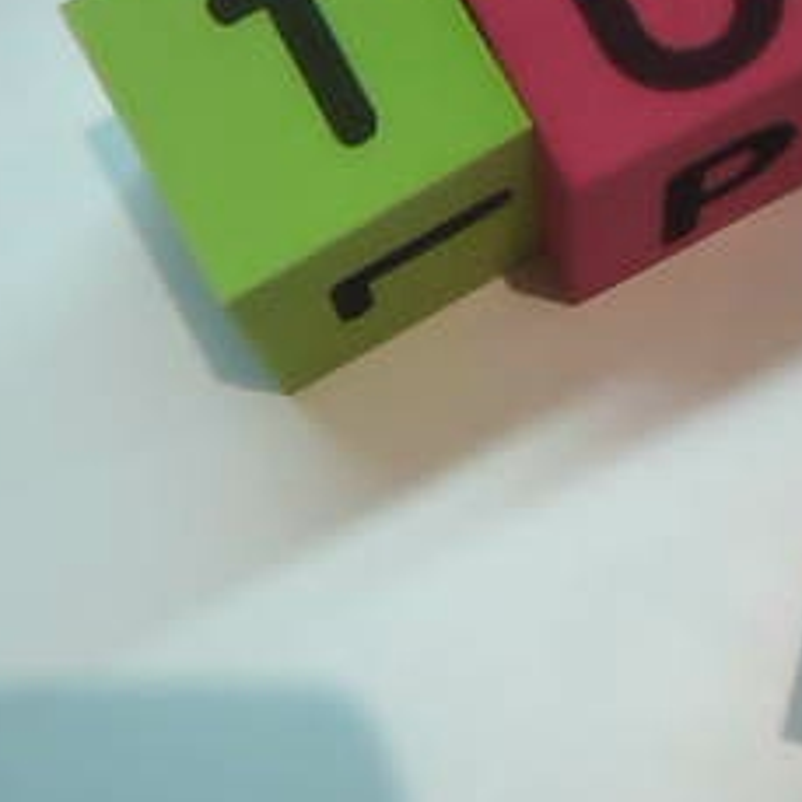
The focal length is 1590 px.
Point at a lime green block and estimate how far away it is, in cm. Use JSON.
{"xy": [316, 106], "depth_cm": 21.8}
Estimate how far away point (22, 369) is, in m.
0.27
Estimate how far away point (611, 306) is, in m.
0.26
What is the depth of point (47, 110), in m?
0.28
